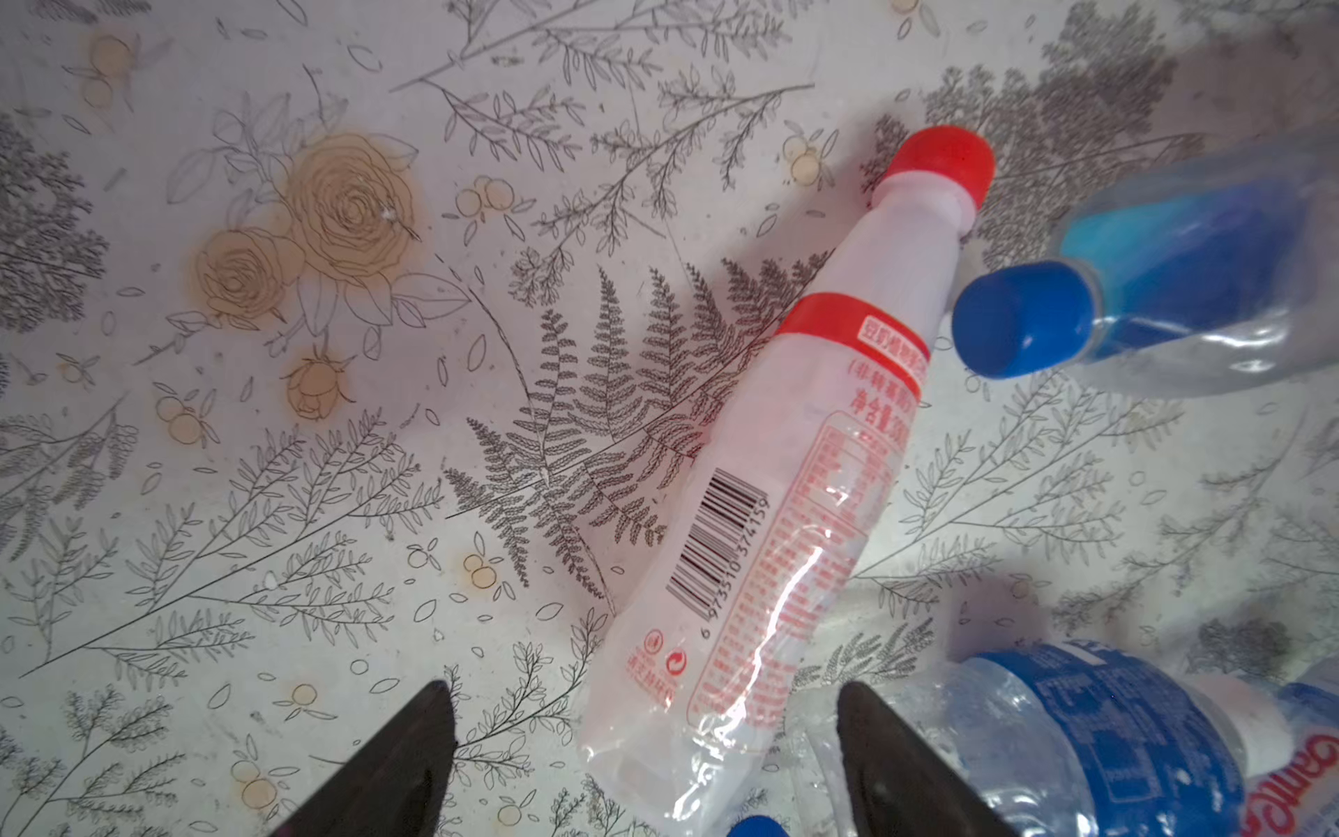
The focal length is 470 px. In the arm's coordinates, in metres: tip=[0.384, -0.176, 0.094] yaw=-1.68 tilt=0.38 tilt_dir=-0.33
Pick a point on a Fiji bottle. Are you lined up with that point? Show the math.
Fiji bottle: at (1197, 291)
Where the gripper would land: (644, 621)
Offset right in the image ≈ 0.156 m
Offset up in the image ≈ 0.082 m
Image right, in the arm's axes = (cos(yaw), sin(yaw)) = (cos(-1.68), sin(-1.68)) = (-0.109, -0.994)
Image up, in the arm's axes = (-sin(yaw), cos(yaw)) = (0.994, -0.109)
Move = offset right × image right + offset up × image up = 0.156 × (-0.109, -0.994) + 0.082 × (0.994, -0.109) = (0.065, -0.164) m
New position = tip + move = (0.384, -0.176) + (0.065, -0.164) = (0.449, -0.340) m
Distance to move = √(0.065² + (-0.164)²) = 0.176 m
Lined up (within 0.02 m)? 0.176 ≥ 0.02, so no
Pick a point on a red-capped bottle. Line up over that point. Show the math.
Red-capped bottle: at (784, 462)
Where the gripper would land: (644, 621)
Offset right in the image ≈ 0.037 m
Offset up in the image ≈ 0.040 m
Image right, in the arm's axes = (cos(yaw), sin(yaw)) = (cos(-1.68), sin(-1.68)) = (-0.109, -0.994)
Image up, in the arm's axes = (-sin(yaw), cos(yaw)) = (0.994, -0.109)
Move = offset right × image right + offset up × image up = 0.037 × (-0.109, -0.994) + 0.040 × (0.994, -0.109) = (0.036, -0.041) m
New position = tip + move = (0.384, -0.176) + (0.036, -0.041) = (0.420, -0.217) m
Distance to move = √(0.036² + (-0.041)²) = 0.055 m
Lined up before moving (within 0.02 m)? 0.055 ≥ 0.02, so no
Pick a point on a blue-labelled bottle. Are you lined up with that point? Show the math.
Blue-labelled bottle: at (1117, 741)
Where the gripper would land: (644, 621)
Offset right in the image ≈ 0.140 m
Offset up in the image ≈ -0.040 m
Image right, in the arm's axes = (cos(yaw), sin(yaw)) = (cos(-1.68), sin(-1.68)) = (-0.109, -0.994)
Image up, in the arm's axes = (-sin(yaw), cos(yaw)) = (0.994, -0.109)
Move = offset right × image right + offset up × image up = 0.140 × (-0.109, -0.994) + (-0.040) × (0.994, -0.109) = (-0.055, -0.135) m
New position = tip + move = (0.384, -0.176) + (-0.055, -0.135) = (0.329, -0.311) m
Distance to move = √((-0.055)² + (-0.135)²) = 0.146 m
Lined up (within 0.02 m)? 0.146 ≥ 0.02, so no
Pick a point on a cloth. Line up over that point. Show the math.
Cloth: at (289, 508)
Where the gripper would land: (644, 621)
Offset right in the image ≈ -0.121 m
Offset up in the image ≈ 0.020 m
Image right, in the arm's axes = (cos(yaw), sin(yaw)) = (cos(-1.68), sin(-1.68)) = (-0.109, -0.994)
Image up, in the arm's axes = (-sin(yaw), cos(yaw)) = (0.994, -0.109)
Move = offset right × image right + offset up × image up = -0.121 × (-0.109, -0.994) + 0.020 × (0.994, -0.109) = (0.033, 0.118) m
New position = tip + move = (0.384, -0.176) + (0.033, 0.118) = (0.417, -0.058) m
Distance to move = √(0.033² + 0.118²) = 0.123 m
Lined up before moving (within 0.02 m)? 0.123 ≥ 0.02, so no
